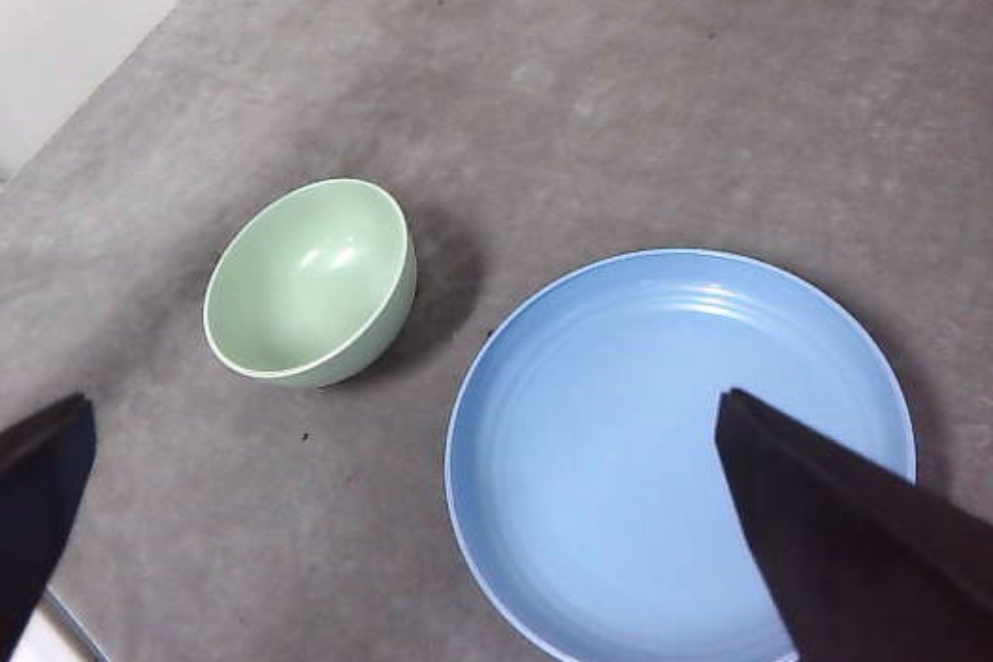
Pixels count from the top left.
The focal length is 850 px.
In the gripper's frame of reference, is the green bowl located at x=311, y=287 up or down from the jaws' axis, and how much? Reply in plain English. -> Go 6.8 inches down.
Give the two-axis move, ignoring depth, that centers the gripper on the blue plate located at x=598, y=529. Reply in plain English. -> Approximately 3.4 inches right and 7.8 inches down.
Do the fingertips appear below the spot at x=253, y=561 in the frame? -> No.
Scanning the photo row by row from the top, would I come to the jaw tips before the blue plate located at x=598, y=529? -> Yes.
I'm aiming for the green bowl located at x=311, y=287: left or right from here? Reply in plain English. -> The green bowl? left.
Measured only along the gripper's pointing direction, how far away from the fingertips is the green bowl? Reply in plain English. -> That'd be 15.5 inches.
